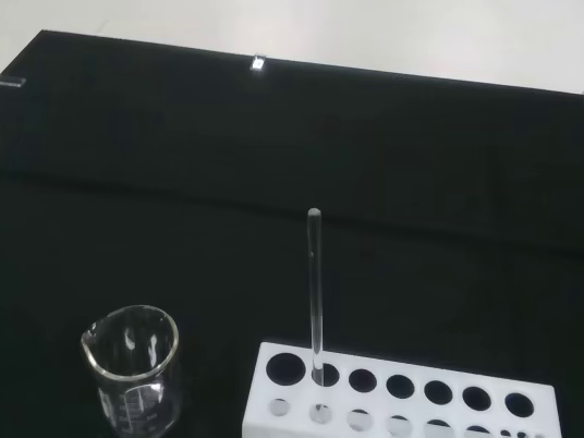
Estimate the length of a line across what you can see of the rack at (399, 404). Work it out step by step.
Physical size ≈ 23.1 cm
Opposite edges: (250, 390), (554, 390)
Apparent size = 554 - 250 = 304 px
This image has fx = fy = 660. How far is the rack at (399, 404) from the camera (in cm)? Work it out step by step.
Distance = focal length × physical size / apparent size = 660 × 23.1 / 304 = 50.2 cm
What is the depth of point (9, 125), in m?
0.847
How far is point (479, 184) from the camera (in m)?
0.816
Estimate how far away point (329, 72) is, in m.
0.991
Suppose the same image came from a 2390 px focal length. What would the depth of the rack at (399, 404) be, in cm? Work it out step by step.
Distance = focal length × physical size / apparent size = 2390 × 23.1 / 304 = 181.6 cm
